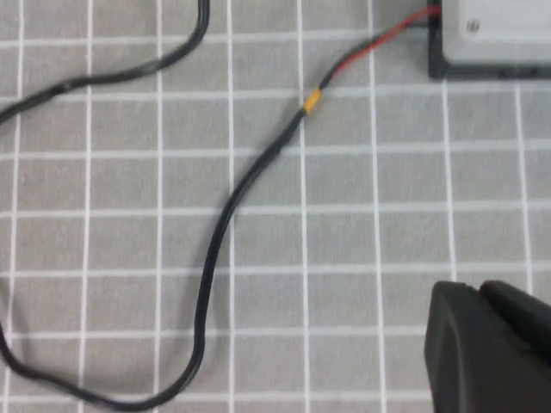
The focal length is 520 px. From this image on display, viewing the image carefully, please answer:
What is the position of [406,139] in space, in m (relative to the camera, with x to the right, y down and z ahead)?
(0.092, -0.049, 0.353)

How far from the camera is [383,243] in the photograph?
1.133 feet

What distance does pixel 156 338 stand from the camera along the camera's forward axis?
1.121ft

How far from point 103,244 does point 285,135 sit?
0.142 meters

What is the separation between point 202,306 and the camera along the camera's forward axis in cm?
33.5

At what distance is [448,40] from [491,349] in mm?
266

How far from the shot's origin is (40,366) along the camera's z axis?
34.2 centimetres

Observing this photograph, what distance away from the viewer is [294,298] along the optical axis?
1.124 feet

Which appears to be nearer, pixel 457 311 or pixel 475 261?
pixel 457 311

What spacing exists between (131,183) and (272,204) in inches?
3.82

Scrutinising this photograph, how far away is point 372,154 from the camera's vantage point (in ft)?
1.158

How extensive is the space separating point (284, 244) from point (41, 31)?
0.227 meters

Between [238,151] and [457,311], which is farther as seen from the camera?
[238,151]

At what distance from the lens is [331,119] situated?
35.7 cm

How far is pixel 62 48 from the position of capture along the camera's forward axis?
14.47 inches

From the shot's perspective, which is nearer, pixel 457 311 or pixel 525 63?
pixel 457 311

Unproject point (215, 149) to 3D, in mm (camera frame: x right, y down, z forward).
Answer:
(-38, -44, 356)

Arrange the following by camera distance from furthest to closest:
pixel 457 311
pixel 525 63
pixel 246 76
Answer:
pixel 246 76
pixel 525 63
pixel 457 311

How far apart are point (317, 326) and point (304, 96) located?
6.11 inches

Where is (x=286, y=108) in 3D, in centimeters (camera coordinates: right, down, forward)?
(1.1, -7.1, 35.8)

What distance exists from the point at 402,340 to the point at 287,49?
210mm

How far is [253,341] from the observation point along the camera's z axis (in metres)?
0.340

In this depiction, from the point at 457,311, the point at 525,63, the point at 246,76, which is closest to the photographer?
the point at 457,311
